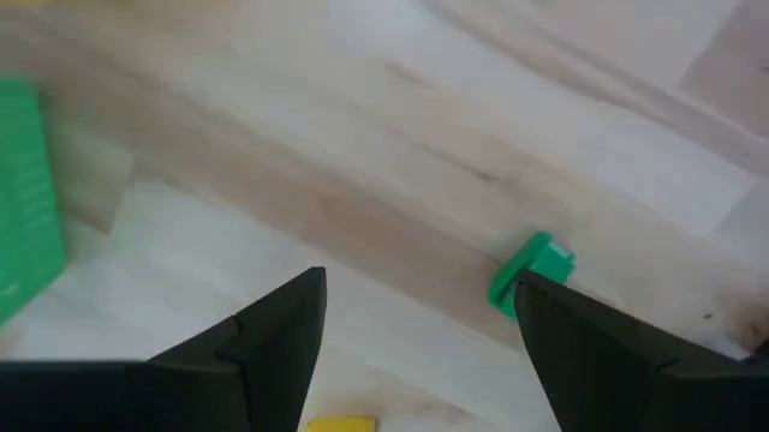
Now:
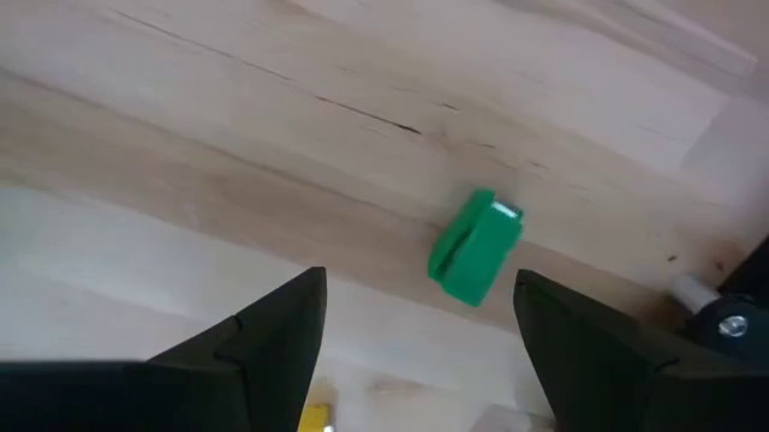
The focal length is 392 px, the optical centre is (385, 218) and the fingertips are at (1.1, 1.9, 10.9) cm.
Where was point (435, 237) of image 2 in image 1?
[496, 268]
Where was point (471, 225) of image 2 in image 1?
[530, 260]
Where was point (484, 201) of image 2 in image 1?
[543, 240]
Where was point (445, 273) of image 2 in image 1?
[503, 299]
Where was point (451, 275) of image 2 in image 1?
[508, 301]
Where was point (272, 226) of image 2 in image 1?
[361, 245]
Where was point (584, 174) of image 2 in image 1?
[630, 229]
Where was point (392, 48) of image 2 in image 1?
[479, 113]
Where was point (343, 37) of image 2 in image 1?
[443, 101]
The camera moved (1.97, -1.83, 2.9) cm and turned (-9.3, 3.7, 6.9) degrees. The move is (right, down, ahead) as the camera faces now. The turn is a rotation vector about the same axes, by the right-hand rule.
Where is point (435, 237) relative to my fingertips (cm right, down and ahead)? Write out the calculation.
Same point in image 1: (496, 268)
Lens distortion: small
Corrected for the turn = (496, 268) rotated by (9.3, -3.7, -6.9) degrees = (470, 192)
Disparity in y = 192 - 237 = -45 px
Pixels from centre = 192 - 218 = -26 px
Depth = (focal length × move down - pixels from centre × move ahead) / disparity = (392 × (-1.83) - (-26) × 2.9) / (-45) = (-717.36 - (-75.4)) / (-45) = -641.96 / (-45) = 14.3 cm
Right of the camera = (x - centre x) × depth / focal length = (435 - 385) × 14.3 / 392 = 1.8 cm
Down from the camera = (y - centre y) × depth / focal length = (237 - 218) × 14.3 / 392 = 0.7 cm
Offset = (right, down, depth) - fingertips = (1.8, 0.7, 14.3) - (1.1, 1.9, 10.9) = (0.7, -1.2, 3.4) cm
Would the fingertips close on that exact spot? no
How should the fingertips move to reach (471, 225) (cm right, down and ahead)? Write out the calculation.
Same point in image 1: (530, 260)
Lens distortion: small
Corrected for the turn = (530, 260) rotated by (9.3, -3.7, -6.9) degrees = (502, 180)
Disparity in y = 180 - 225 = -45 px
Pixels from centre = 180 - 218 = -38 px
Depth = (focal length × move down - pixels from centre × move ahead) / disparity = (392 × (-1.83) - (-38) × 2.9) / (-45) = (-717.36 - (-110.2)) / (-45) = -607.16 / (-45) = 13.5 cm
Right of the camera = (x - centre x) × depth / focal length = (471 - 385) × 13.5 / 392 = 3.0 cm
Down from the camera = (y - centre y) × depth / focal length = (225 - 218) × 13.5 / 392 = 0.2 cm
Offset = (right, down, depth) - fingertips = (3.0, 0.2, 13.5) - (1.1, 1.9, 10.9) = (1.9, -1.7, 2.6) cm
Would the fingertips close on that exact spot? no
